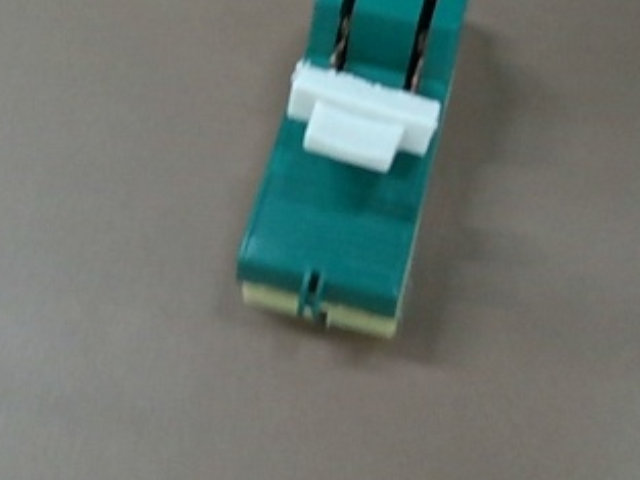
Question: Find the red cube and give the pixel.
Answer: I can't answer that: there isn't a red cube in the photo.

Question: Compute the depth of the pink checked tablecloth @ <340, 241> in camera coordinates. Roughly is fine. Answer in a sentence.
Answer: I don't see any pink checked tablecloth in this image.

